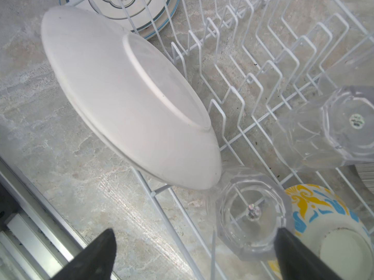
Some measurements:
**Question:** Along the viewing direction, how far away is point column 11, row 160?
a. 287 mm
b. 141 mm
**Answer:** a.

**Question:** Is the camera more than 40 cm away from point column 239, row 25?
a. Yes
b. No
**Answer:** b.

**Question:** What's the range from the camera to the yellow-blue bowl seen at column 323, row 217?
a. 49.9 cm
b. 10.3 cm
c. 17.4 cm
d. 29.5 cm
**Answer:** c.

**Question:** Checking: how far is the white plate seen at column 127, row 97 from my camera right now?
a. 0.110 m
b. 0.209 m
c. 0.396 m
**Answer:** a.

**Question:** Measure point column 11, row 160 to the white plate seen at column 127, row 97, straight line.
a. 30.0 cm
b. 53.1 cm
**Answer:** a.

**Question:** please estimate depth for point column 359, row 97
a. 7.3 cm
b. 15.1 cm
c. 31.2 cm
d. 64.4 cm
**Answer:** b.

